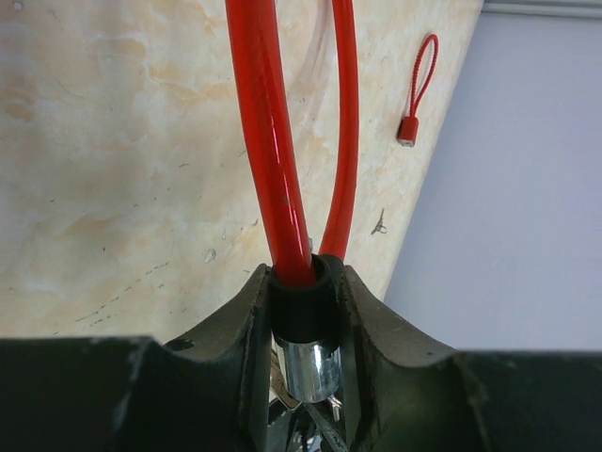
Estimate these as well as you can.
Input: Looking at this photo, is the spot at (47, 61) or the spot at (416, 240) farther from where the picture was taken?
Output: The spot at (416, 240), I'd say.
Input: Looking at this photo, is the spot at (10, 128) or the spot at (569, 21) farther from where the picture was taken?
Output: The spot at (569, 21), I'd say.
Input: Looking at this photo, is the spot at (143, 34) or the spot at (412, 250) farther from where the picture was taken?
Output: The spot at (412, 250), I'd say.
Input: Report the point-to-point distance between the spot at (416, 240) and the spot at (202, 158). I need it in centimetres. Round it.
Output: Best guess: 66 cm.
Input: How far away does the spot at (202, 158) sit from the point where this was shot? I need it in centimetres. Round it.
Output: That's 19 cm.
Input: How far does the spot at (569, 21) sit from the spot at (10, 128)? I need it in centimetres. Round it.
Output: That's roughly 90 cm.
